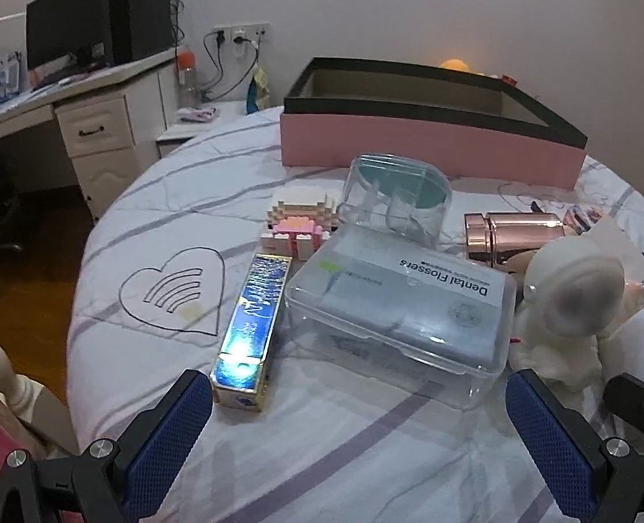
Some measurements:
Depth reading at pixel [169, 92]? Roughly 45.3 inches
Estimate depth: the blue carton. Roughly 5.5 inches
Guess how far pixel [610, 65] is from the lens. Roughly 42.4 inches
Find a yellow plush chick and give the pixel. Not found
